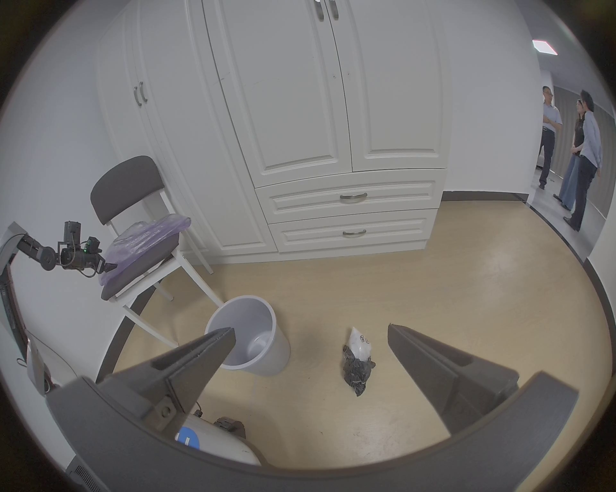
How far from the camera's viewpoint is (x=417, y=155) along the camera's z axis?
503 mm

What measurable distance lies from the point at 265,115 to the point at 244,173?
0.788 feet

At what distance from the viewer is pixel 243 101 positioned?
43.4 centimetres

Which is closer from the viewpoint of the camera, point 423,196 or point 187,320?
point 423,196

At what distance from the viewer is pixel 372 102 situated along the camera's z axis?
1.355 ft

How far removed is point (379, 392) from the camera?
15.53 inches

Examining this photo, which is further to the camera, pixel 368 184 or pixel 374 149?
pixel 368 184

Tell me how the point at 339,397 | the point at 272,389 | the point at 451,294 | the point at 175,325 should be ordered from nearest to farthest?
the point at 339,397 < the point at 272,389 < the point at 451,294 < the point at 175,325

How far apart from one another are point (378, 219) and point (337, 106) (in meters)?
0.48

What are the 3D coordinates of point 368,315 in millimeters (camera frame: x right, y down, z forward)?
(242, 272, 613)

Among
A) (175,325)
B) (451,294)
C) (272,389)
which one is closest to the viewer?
(272,389)

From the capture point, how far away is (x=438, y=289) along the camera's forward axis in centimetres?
61.0

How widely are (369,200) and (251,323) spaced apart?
66.5 centimetres

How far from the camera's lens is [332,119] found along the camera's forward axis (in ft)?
1.53

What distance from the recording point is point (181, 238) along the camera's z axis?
0.89 m

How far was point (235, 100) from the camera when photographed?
0.43 meters

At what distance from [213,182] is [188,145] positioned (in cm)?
19.6

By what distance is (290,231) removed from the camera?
789 mm

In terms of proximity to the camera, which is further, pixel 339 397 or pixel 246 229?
pixel 246 229

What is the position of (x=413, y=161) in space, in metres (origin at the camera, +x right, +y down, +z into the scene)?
(0.397, -0.320, 0.519)

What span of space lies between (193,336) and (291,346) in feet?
1.66

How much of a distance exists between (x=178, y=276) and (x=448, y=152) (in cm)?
168.7

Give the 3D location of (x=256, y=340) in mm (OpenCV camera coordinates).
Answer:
(-204, 376, 598)
